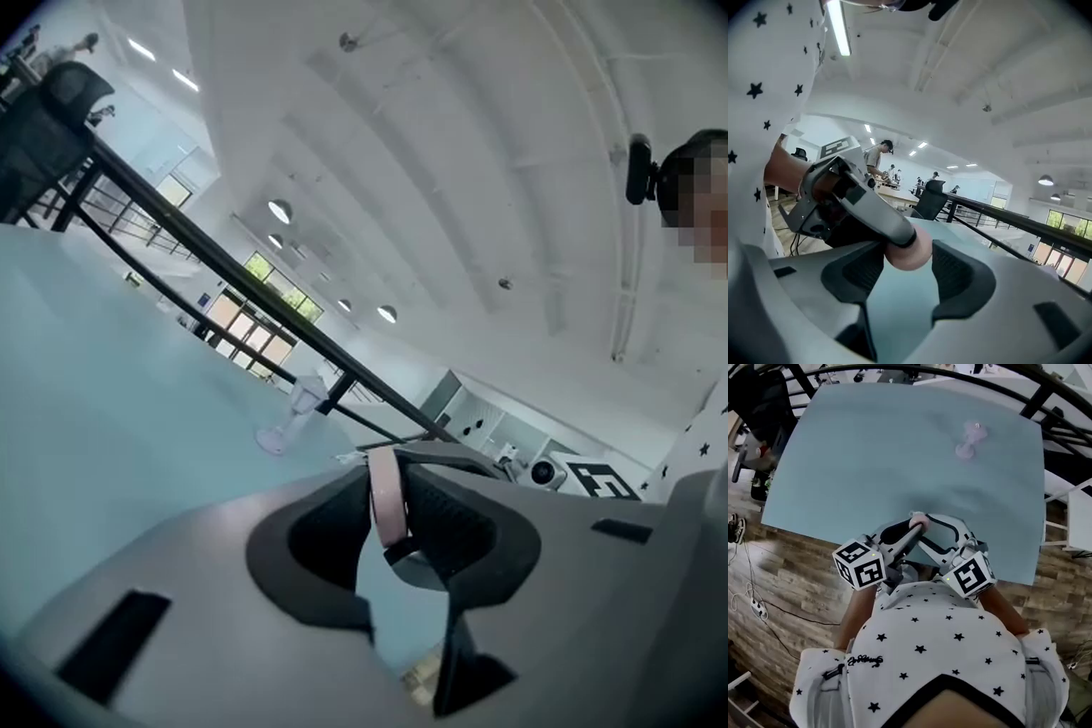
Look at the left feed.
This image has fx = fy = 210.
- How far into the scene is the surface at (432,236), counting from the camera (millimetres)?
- Estimated at 3499 mm.
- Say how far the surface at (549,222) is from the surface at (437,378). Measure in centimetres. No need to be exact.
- roughly 388 cm
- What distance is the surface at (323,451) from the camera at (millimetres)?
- About 633 mm from the camera.
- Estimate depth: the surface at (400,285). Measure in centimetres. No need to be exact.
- 559 cm from the camera.
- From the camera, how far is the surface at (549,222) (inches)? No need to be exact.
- Roughly 67 in.
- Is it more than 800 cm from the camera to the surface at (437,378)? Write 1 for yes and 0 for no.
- 0
